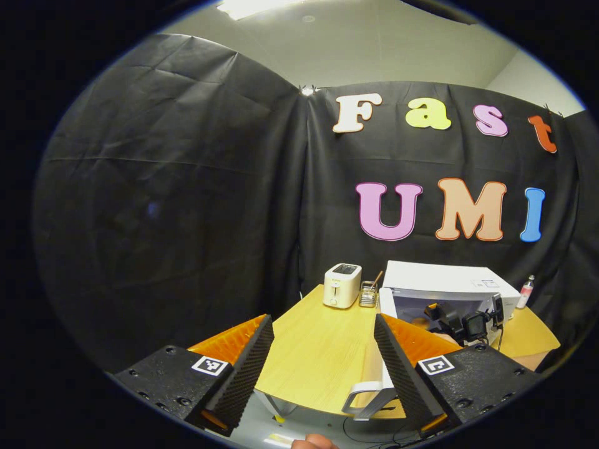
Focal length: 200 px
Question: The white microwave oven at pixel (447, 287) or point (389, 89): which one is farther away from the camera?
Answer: Depth comparison of the white microwave oven at pixel (447, 287) and point (389, 89): the farther is point (389, 89).

